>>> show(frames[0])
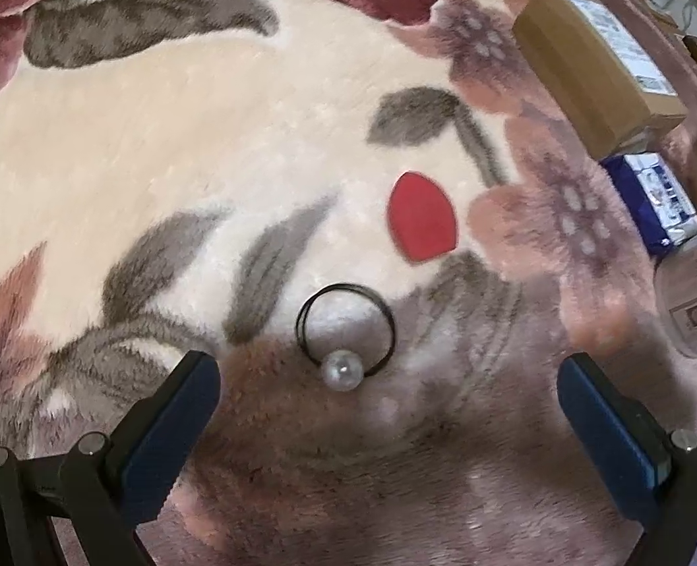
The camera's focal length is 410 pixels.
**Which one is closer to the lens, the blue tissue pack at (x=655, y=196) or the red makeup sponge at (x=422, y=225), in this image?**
red makeup sponge

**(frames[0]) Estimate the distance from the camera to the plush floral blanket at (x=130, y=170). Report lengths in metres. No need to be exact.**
0.23

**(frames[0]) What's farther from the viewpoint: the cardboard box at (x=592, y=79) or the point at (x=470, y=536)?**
cardboard box at (x=592, y=79)

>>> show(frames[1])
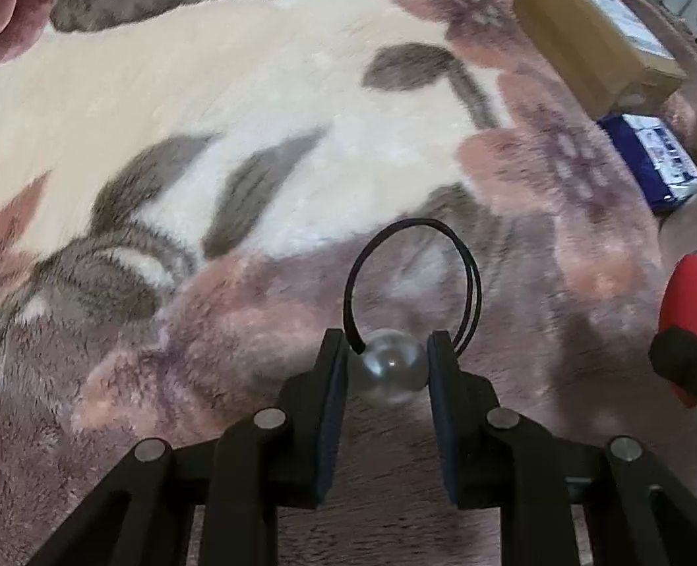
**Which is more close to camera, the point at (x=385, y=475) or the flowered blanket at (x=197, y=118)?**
point at (x=385, y=475)

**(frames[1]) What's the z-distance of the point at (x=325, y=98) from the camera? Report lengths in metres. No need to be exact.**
0.25

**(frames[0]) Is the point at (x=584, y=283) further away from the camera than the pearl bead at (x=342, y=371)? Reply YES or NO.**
YES.

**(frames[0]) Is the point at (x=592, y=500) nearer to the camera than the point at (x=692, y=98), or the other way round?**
point at (x=592, y=500)

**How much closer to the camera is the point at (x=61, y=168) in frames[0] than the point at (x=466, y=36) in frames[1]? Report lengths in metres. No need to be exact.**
0.06

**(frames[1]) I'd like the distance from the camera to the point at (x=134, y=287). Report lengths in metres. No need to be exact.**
0.20

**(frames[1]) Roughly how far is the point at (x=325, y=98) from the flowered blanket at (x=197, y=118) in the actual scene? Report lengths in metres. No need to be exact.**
0.09

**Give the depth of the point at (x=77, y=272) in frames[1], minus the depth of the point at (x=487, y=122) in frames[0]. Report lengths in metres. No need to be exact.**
-0.08

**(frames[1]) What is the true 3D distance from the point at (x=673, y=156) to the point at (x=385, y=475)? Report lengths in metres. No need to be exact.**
0.34

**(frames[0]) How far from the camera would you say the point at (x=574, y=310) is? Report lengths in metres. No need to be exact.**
0.25

